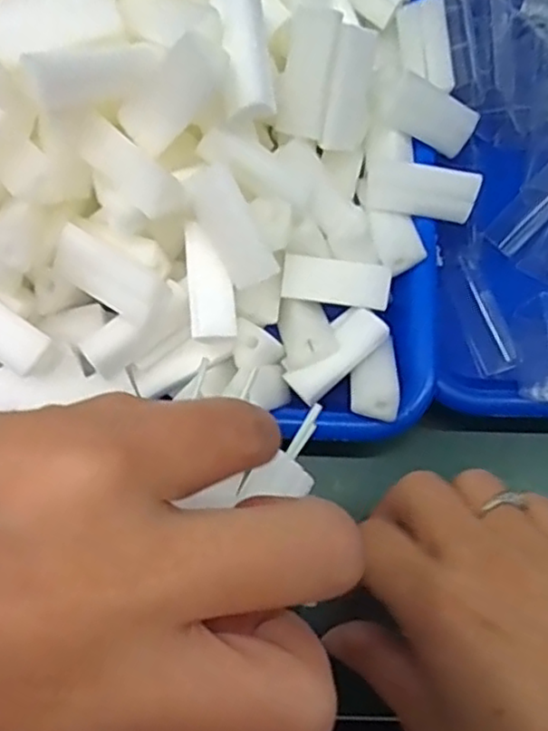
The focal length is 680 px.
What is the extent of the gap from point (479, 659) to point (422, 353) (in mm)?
136

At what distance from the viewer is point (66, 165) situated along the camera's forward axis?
0.871 ft

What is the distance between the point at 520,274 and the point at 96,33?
0.675ft

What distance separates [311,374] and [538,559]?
115mm

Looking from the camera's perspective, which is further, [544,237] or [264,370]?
[544,237]

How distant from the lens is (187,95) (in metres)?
0.239

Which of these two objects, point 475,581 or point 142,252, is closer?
point 475,581

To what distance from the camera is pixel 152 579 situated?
0.108m

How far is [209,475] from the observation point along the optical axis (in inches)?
5.25

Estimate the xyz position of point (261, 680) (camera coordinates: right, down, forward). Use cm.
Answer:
(-0.2, 5.2, 10.8)

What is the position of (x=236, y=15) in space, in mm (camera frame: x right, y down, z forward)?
(-13, -120, 241)

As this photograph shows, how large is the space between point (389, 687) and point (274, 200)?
182 millimetres

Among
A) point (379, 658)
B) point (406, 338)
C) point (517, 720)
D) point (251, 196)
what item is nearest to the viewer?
point (517, 720)

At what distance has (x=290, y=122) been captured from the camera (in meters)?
0.279

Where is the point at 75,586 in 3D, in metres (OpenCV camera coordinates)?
(-0.031, 0.035, 0.105)

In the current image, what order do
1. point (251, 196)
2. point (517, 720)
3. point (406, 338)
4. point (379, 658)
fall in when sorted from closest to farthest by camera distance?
point (517, 720), point (379, 658), point (251, 196), point (406, 338)

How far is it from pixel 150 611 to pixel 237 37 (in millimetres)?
203

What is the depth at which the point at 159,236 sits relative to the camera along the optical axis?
0.908 feet

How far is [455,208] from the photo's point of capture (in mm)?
296

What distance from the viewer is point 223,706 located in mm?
106

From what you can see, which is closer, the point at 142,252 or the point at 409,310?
the point at 142,252

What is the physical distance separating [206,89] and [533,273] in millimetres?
174

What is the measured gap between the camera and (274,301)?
29.1 centimetres
